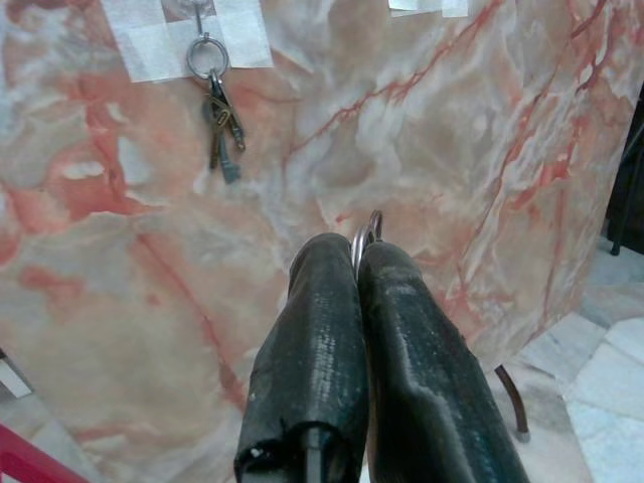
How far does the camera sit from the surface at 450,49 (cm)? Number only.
40.2
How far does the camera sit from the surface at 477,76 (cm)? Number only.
43.6
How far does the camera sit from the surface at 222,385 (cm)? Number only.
42.2
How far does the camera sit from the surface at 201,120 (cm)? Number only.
30.2
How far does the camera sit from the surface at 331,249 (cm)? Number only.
8.2
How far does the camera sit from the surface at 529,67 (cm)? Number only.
47.7
